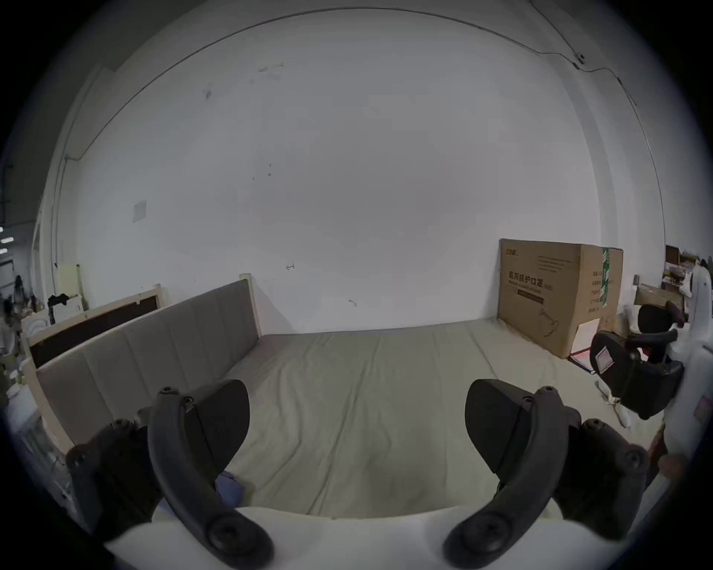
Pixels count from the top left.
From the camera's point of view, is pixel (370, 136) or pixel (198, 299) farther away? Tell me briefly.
Pixel (370, 136), I'd say.

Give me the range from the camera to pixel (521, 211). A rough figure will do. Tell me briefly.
About 102 cm.

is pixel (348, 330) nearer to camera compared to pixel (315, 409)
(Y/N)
N

